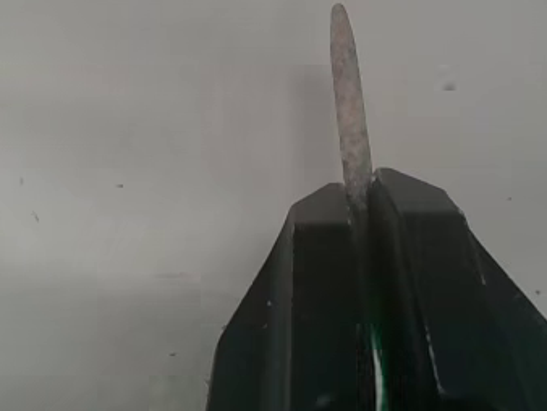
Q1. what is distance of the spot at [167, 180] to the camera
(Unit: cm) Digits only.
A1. 13.0

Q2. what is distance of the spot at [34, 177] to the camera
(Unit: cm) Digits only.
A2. 12.8

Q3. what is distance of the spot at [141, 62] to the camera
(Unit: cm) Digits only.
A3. 13.7

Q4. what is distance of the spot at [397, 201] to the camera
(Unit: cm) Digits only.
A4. 8.0

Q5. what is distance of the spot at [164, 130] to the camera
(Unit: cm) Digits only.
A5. 13.3

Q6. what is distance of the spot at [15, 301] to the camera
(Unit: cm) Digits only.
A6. 12.2

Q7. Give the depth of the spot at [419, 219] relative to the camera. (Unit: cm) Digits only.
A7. 7.6

